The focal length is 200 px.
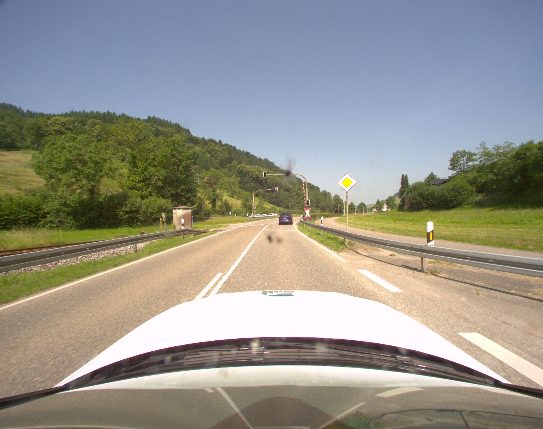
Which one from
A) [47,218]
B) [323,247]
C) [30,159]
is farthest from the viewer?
[47,218]

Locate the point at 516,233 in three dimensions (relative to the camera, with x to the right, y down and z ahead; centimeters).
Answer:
(1027, 84, 866)

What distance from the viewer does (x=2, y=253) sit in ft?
30.0

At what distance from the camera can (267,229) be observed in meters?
19.2

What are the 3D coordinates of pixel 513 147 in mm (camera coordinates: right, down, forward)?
(65684, -17956, 56024)

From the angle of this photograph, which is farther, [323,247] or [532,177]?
[532,177]

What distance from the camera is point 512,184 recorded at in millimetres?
47344

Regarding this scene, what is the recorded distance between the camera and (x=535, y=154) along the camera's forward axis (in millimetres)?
38299

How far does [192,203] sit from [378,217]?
38.3 metres

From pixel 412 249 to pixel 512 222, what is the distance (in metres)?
10.5

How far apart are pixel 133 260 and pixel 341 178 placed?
27.8ft

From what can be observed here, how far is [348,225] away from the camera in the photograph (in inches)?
769

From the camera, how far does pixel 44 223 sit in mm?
25458

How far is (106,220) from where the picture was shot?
29301 mm

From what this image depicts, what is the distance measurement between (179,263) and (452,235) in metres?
12.3

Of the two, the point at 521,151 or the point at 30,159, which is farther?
the point at 521,151

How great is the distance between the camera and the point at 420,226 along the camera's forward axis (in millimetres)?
13613

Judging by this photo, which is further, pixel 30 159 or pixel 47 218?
pixel 47 218

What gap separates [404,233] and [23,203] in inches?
1558

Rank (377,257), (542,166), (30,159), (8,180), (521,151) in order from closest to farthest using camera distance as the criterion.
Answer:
(377,257) < (30,159) < (542,166) < (521,151) < (8,180)

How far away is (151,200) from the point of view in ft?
104

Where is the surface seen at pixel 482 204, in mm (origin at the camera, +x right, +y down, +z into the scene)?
(56733, -2489, 55680)

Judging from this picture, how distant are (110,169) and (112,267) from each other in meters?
28.5
